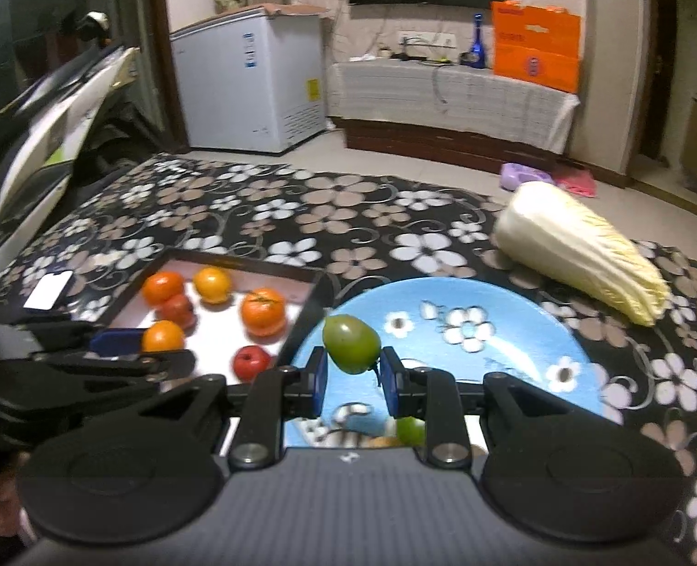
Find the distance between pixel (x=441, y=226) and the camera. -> about 39.0 centimetres
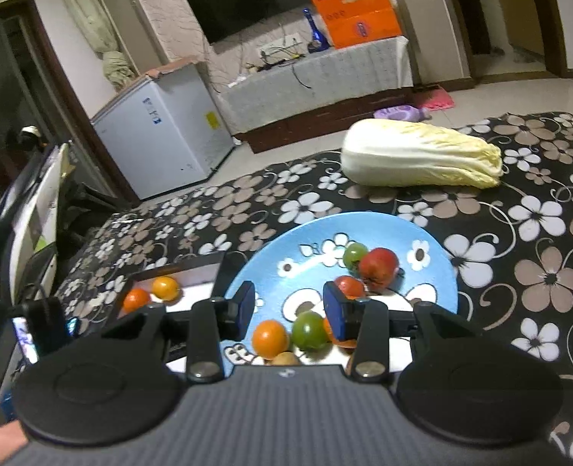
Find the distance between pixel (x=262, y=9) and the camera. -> about 149.2 centimetres
